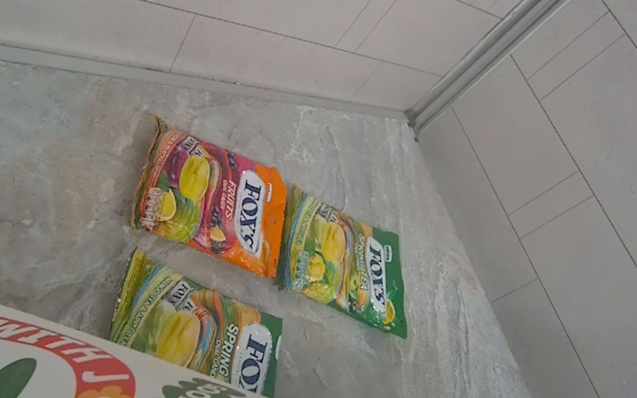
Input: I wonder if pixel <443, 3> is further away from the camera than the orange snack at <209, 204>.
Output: Yes.
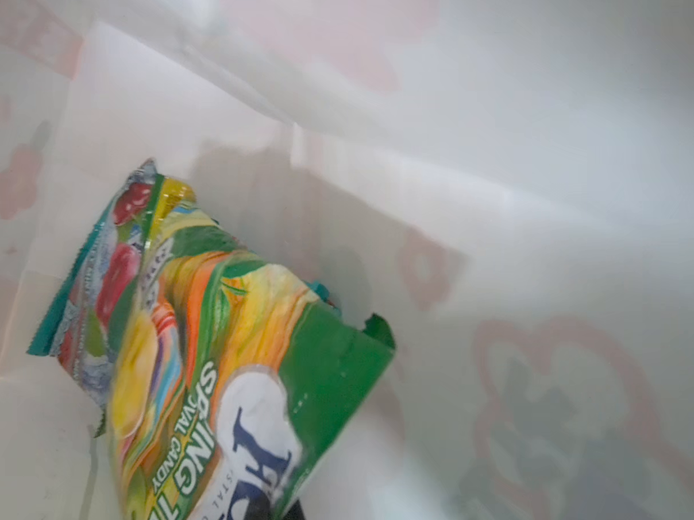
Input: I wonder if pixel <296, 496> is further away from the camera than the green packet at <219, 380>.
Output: No.
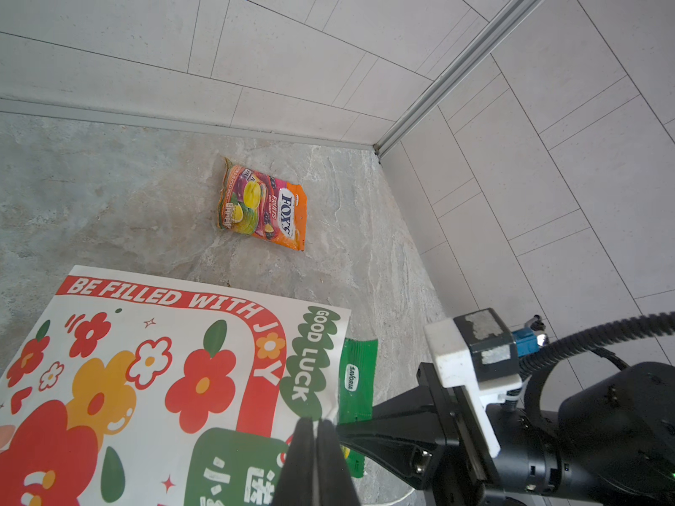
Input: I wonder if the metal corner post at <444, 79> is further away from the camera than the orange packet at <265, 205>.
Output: Yes.
